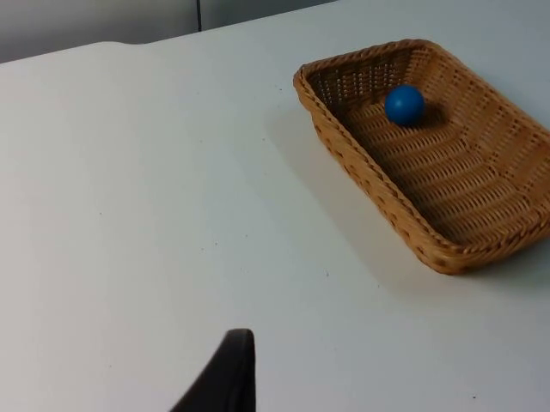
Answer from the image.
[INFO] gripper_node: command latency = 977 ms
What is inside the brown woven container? A blue ball is inside the brown woven container.
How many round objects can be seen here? One
Tell me the distance from the viewpoint to the surface at (348, 157). (Unit: inches) 21.5
Where along the depth axis is the basket at (345, 148), counting from the camera in inches? 21.1
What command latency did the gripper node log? 977 ms
the depth at the ball at (404, 103) in inches? 24.2
What depth would a depth sensor at the camera report for the surface at (407, 118) in inches? 24.4
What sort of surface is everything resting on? Everything is resting on a smooth white tabletop or counter.
